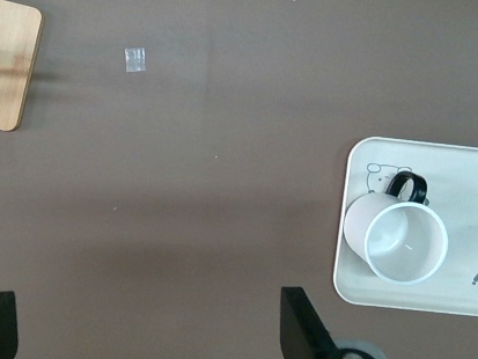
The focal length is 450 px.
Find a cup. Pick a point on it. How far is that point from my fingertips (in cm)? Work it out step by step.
Where the fingertips would meet: pixel (151, 299), depth ≈ 16.4 cm
Cup: pixel (398, 235), depth ≈ 58.2 cm
Forward = object depth − fingertip depth = 58.2 − 16.4 = 41.8 cm
Right of the fingertips ≈ 29.6 cm
Down from the fingertips ≈ 7.5 cm
Distance = √(forward² + right² + down²) = √(41.8² + 29.6² + 7.5²) = 51.8 cm
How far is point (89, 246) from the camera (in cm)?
58.4
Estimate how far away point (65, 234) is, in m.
0.583
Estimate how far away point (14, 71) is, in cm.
56.5
